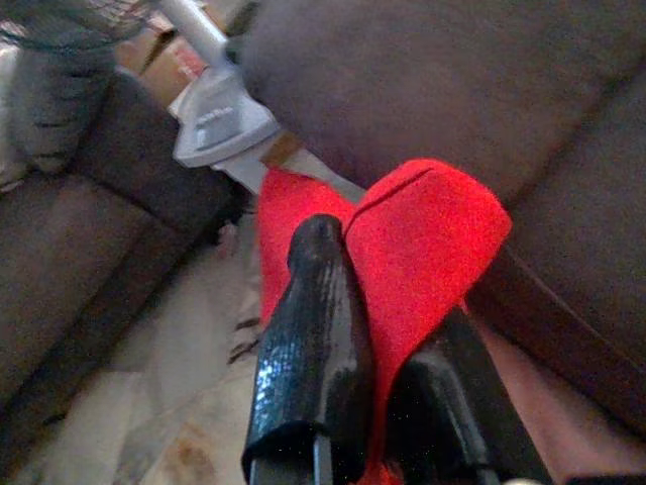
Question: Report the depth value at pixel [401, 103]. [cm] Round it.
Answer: About 26 cm.

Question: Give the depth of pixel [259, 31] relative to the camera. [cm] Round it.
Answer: Somewhere near 31 cm.

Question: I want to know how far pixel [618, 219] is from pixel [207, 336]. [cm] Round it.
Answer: roughly 94 cm

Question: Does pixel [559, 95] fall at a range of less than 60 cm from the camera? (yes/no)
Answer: Yes.

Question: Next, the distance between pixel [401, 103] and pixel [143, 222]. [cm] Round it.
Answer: Close to 85 cm.

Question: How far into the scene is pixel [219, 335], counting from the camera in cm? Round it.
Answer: About 99 cm from the camera.

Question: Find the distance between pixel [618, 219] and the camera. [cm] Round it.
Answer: 25 cm or so.

